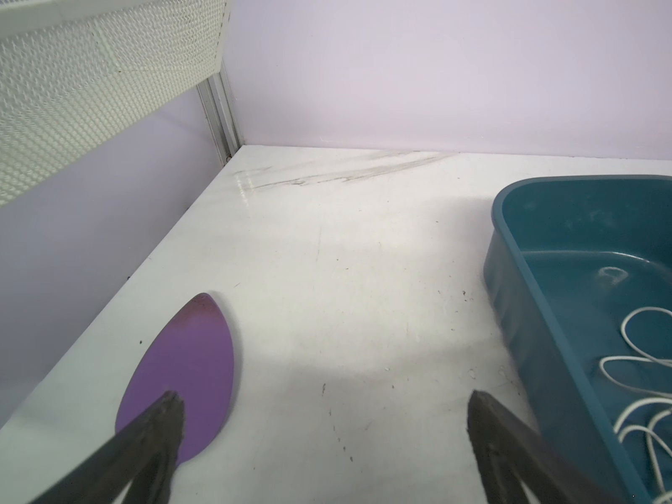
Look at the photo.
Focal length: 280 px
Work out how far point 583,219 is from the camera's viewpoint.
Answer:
8.9 inches
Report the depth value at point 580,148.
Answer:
14.6 inches
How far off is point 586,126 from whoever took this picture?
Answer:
13.9 inches
